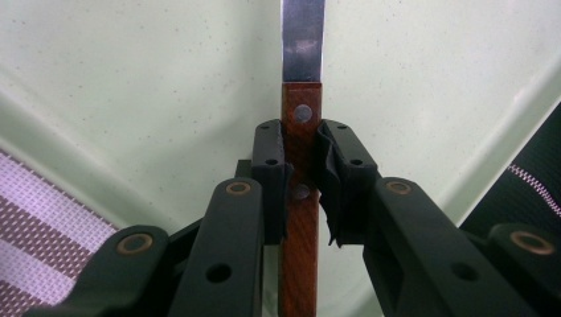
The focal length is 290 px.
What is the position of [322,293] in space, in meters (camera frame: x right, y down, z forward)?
(0.020, 0.066, 0.139)

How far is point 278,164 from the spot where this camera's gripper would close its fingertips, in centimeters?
3.6

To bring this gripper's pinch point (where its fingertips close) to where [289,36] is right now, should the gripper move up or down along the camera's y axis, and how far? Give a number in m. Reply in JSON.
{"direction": "up", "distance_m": 0.040}

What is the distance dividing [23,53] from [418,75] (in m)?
0.15

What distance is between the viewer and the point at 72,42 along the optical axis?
0.294ft

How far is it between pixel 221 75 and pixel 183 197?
48 millimetres

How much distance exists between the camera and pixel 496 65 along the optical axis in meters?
0.16

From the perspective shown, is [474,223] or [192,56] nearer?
[192,56]

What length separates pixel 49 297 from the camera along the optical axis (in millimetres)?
102

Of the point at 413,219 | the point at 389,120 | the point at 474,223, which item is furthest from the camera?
the point at 474,223

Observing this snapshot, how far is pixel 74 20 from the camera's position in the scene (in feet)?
0.29

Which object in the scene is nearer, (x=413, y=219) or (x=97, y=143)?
(x=413, y=219)

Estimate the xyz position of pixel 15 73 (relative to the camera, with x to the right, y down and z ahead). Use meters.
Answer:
(-0.080, -0.026, 0.086)

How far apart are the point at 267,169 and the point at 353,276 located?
97mm

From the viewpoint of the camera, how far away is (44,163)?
0.08m

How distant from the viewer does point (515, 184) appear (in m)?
0.18

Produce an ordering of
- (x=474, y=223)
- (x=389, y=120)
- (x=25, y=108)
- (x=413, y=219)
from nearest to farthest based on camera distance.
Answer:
1. (x=413, y=219)
2. (x=25, y=108)
3. (x=389, y=120)
4. (x=474, y=223)

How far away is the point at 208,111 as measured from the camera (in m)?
0.11

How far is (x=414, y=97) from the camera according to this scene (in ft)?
0.46

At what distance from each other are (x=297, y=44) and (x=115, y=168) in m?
0.07

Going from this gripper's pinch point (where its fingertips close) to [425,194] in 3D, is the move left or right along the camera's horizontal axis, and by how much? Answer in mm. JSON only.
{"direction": "right", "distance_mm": 26}

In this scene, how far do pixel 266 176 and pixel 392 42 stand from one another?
0.10 meters

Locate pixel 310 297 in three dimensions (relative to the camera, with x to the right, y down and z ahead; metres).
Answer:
(0.011, 0.053, 0.108)

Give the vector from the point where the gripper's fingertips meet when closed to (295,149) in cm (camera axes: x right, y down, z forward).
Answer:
(-0.5, -0.5, -1.6)

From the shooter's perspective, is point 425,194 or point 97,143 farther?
point 97,143

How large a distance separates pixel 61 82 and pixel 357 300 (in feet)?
0.52

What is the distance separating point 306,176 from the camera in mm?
98
